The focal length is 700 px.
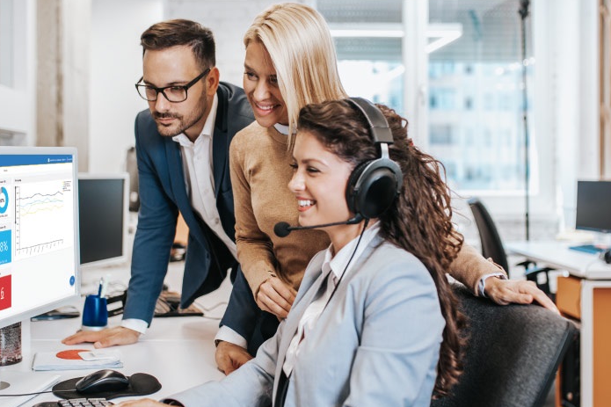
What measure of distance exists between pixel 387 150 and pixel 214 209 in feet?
2.86

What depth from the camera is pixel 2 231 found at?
1271 millimetres

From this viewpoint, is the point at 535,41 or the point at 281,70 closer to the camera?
the point at 281,70

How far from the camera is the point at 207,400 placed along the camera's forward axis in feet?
3.78

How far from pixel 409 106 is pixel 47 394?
4166 millimetres

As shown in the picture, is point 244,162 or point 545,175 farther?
point 545,175

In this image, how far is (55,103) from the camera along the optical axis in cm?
278

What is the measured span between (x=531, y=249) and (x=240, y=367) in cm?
287

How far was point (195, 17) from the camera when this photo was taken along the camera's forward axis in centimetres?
490

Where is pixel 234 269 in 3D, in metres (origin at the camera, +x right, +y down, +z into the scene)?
(-0.21, 0.19, 2.03)

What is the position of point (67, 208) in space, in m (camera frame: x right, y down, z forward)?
(-0.51, 0.01, 1.50)

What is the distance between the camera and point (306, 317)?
1.18 m

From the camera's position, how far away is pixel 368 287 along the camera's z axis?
40.4 inches

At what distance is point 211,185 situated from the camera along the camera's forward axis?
1.86 meters

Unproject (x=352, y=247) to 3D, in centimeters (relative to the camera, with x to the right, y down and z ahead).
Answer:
(8, 7, 116)

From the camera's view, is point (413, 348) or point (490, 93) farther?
point (490, 93)

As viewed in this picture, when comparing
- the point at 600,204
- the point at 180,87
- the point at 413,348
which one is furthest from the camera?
the point at 600,204

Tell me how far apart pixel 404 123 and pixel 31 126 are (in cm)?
176

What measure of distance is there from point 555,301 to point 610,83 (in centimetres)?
172

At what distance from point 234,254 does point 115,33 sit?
2547 millimetres

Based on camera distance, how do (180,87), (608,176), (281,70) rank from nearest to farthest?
(281,70) < (180,87) < (608,176)

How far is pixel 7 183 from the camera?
1.28 m

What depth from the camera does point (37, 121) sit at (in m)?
2.72
